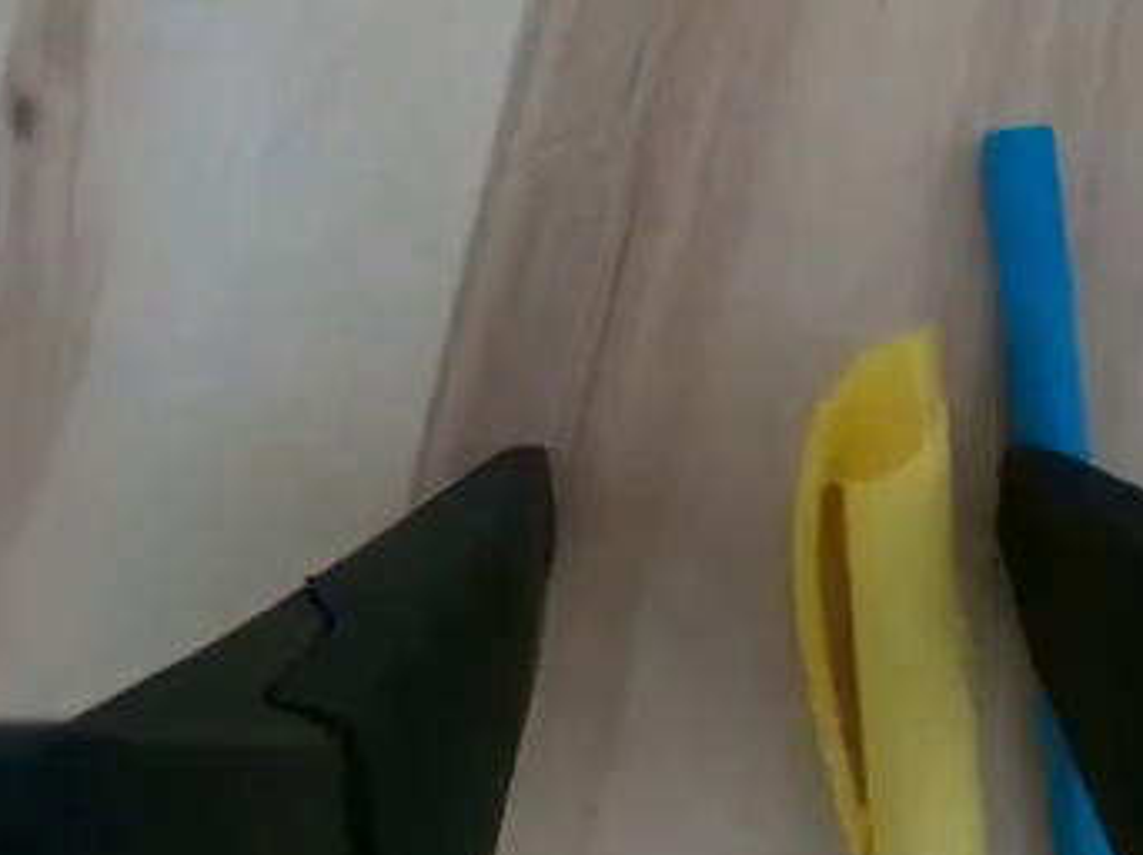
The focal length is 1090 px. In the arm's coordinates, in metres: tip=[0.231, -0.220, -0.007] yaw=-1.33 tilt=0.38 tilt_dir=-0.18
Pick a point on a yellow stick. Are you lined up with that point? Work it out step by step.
Yellow stick: at (883, 606)
Where the gripper would land: (761, 483)
Offset right in the picture ≈ 0.009 m
Offset up in the picture ≈ -0.011 m
Picture right, in the arm's axes = (cos(yaw), sin(yaw)) = (cos(-1.33), sin(-1.33)) = (0.238, -0.971)
Picture up, in the arm's axes = (-sin(yaw), cos(yaw)) = (0.971, 0.238)
Move = offset right × picture right + offset up × picture up = 0.009 × (0.238, -0.971) + (-0.011) × (0.971, 0.238) = (-0.009, -0.011) m
Target = tip + move = (0.231, -0.220) + (-0.009, -0.011) = (0.222, -0.231) m
Distance to move = √((-0.009)² + (-0.011)²) = 0.014 m
Lined up (within 0.02 m)? 0.014 < 0.02, so yes
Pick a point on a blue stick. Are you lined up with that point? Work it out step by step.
Blue stick: at (1041, 425)
Where the gripper would land: (761, 483)
Offset right in the picture ≈ 0.027 m
Offset up in the picture ≈ 0.007 m
Picture right, in the arm's axes = (cos(yaw), sin(yaw)) = (cos(-1.33), sin(-1.33)) = (0.238, -0.971)
Picture up, in the arm's axes = (-sin(yaw), cos(yaw)) = (0.971, 0.238)
Move = offset right × picture right + offset up × picture up = 0.027 × (0.238, -0.971) + 0.007 × (0.971, 0.238) = (0.013, -0.025) m
Target = tip + move = (0.231, -0.220) + (0.013, -0.025) = (0.244, -0.245) m
Distance to move = √(0.013² + (-0.025)²) = 0.028 m
Lined up (within 0.02 m)? 0.028 ≥ 0.02, so no
